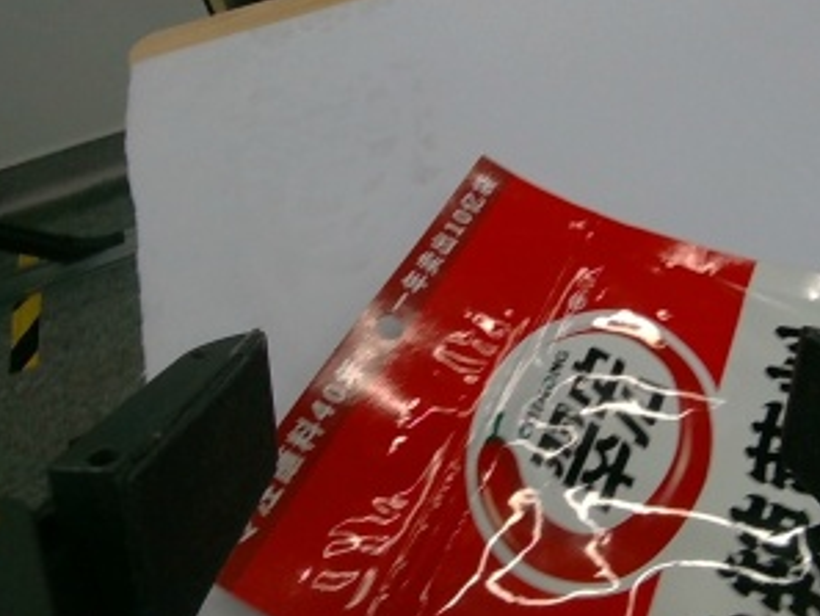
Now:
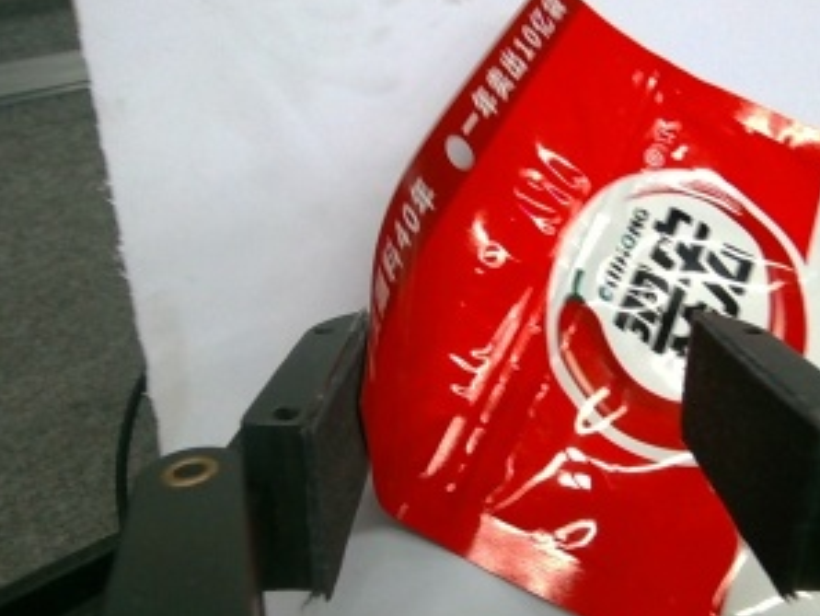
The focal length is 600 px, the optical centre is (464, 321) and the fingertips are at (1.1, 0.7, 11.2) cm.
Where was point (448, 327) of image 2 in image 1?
[368, 477]
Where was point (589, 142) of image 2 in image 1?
[516, 295]
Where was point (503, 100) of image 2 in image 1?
[433, 275]
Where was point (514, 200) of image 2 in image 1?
[439, 358]
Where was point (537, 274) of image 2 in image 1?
[460, 420]
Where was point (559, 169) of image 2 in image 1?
[484, 325]
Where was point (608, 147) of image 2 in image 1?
[535, 298]
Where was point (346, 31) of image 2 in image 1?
[331, 221]
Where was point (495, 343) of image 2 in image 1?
[415, 487]
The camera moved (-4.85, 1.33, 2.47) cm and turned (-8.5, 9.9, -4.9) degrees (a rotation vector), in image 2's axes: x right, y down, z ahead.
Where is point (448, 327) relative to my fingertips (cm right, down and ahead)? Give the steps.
In image 1: (368, 477)
Lens distortion: small
Without the rotation = (368, 477) rotated by (8.5, -9.9, 4.9) degrees = (252, 376)
Parallax in x = 252 - 448 = -196 px
Pixels from centre = 252 - 464 = -212 px
Depth = (focal length · move right - pixels from centre · move ahead) / parallax = (600 · (-4.85) - (-212) · 2.47) / (-196) = (-2910 - (-523.64)) / (-196) = -2386.36 / (-196) = 12.2 cm
Right of the camera = (x - centre x) · depth / focal length = (448 - 464) · 12.2 / 600 = -0.3 cm
Down from the camera = (y - centre y) · depth / focal length = (327 - 321) · 12.2 / 600 = 0.1 cm
Offset = (right, down, depth) - fingertips = (-0.3, 0.1, 12.2) - (1.1, 0.7, 11.2) = (-1.4, -0.6, 1.0) cm
Between the fingers? maybe
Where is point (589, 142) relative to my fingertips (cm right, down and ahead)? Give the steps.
In image 1: (516, 295)
Lens distortion: small
Without the rotation = (516, 295) rotated by (8.5, -9.9, 4.9) degrees = (418, 205)
Parallax in x = 418 - 589 = -171 px
Pixels from centre = 418 - 464 = -46 px
Depth = (focal length · move right - pixels from centre · move ahead) / parallax = (600 · (-4.85) - (-46) · 2.47) / (-171) = (-2910 - (-113.62)) / (-171) = -2796.38 / (-171) = 16.4 cm
Right of the camera = (x - centre x) · depth / focal length = (589 - 464) · 16.4 / 600 = 3.4 cm
Down from the camera = (y - centre y) · depth / focal length = (142 - 321) · 16.4 / 600 = -4.9 cm
Offset = (right, down, depth) - fingertips = (3.4, -4.9, 16.4) - (1.1, 0.7, 11.2) = (2.3, -5.6, 5.2) cm
Between the fingers? no
